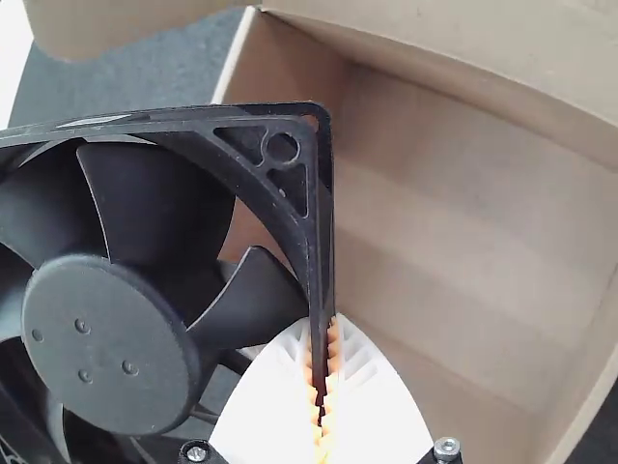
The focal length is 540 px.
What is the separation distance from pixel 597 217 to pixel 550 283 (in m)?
0.038

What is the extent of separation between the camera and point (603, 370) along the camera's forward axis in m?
0.135

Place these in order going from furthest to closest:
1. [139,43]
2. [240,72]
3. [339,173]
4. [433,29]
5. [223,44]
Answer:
[139,43], [223,44], [339,173], [240,72], [433,29]

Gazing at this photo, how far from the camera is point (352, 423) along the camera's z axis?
0.106 metres

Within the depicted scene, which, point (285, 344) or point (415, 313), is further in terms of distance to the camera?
point (415, 313)

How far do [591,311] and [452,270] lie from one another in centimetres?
7.3

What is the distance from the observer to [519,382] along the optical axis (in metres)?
0.229

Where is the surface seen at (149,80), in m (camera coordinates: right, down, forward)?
(-0.119, -0.116, 0.345)

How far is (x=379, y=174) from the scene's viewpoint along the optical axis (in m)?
0.263

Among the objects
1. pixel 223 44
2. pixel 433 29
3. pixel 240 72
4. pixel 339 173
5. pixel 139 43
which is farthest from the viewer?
pixel 139 43

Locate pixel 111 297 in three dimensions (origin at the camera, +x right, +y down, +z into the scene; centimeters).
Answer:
(-5.1, 1.3, 12.4)

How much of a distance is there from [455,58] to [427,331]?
0.144 meters

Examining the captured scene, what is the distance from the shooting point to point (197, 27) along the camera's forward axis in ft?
1.057

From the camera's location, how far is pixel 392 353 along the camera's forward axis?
0.262 m

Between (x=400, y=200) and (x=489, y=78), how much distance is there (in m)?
0.108

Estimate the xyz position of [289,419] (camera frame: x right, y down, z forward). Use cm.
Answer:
(-0.6, 3.7, 10.7)

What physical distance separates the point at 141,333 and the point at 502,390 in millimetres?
177

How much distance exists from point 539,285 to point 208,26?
255 mm

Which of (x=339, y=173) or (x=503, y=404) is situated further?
(x=339, y=173)

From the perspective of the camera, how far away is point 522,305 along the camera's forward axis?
22.9cm

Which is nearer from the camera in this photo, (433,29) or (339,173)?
(433,29)

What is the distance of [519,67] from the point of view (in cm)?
13.8

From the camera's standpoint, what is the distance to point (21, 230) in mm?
128
